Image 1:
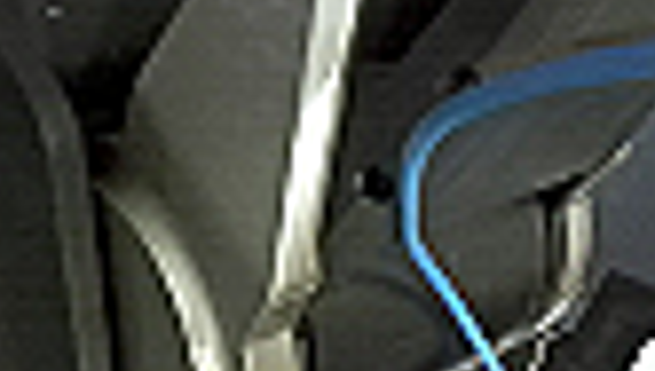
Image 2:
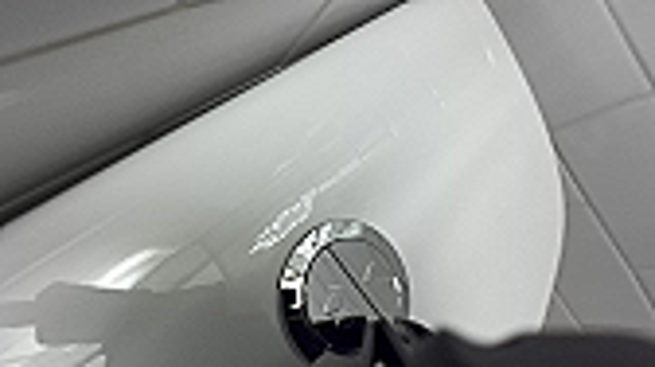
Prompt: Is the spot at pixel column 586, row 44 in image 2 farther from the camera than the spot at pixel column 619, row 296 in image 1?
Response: no

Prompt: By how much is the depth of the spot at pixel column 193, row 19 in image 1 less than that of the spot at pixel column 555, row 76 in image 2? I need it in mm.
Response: 104 mm

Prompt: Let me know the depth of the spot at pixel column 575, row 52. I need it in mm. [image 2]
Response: around 263 mm

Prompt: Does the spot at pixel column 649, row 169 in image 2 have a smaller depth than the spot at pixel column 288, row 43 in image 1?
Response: no

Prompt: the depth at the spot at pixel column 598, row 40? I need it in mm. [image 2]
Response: around 250 mm

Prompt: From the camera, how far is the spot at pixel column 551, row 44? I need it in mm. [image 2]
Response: around 270 mm

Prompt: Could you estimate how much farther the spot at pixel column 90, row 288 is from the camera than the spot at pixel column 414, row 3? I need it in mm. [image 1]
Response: around 38 mm

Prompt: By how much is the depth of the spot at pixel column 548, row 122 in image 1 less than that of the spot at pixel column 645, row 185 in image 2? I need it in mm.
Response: 86 mm

